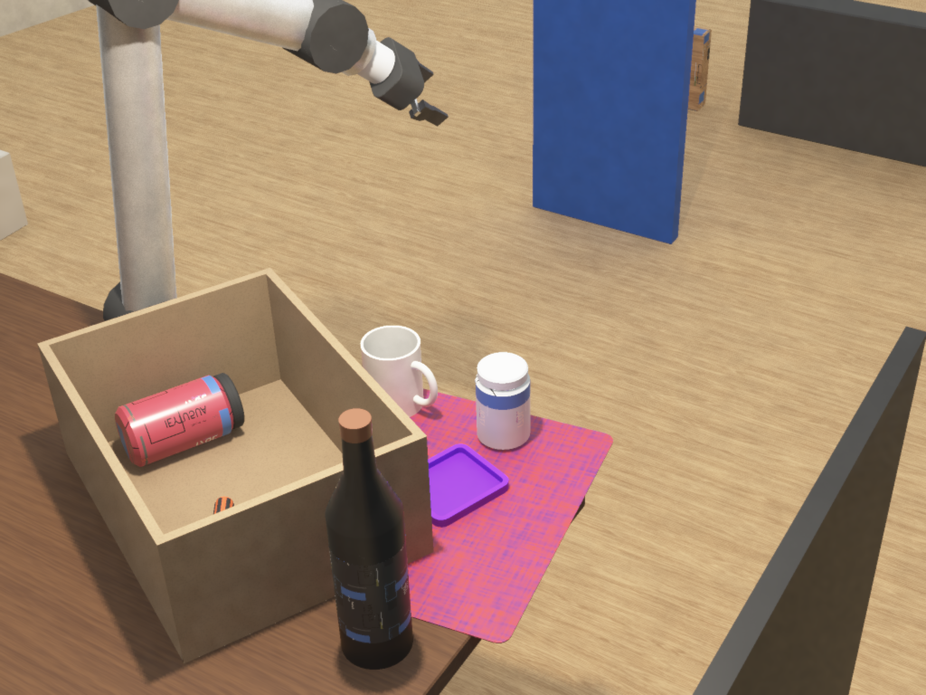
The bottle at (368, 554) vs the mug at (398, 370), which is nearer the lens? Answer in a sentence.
Of the bottle at (368, 554) and the mug at (398, 370), the shallower in depth is the bottle.
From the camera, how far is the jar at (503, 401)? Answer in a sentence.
Measured from the camera, the jar at (503, 401) is 1.57 metres away.
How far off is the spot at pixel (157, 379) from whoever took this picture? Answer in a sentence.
Along the camera's viewing axis, the spot at pixel (157, 379) is 1.65 metres out.
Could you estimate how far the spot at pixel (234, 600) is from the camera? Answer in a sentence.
The distance from the camera to the spot at pixel (234, 600) is 1.35 metres.
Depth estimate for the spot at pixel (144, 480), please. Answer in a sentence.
The distance from the camera to the spot at pixel (144, 480) is 1.59 metres.
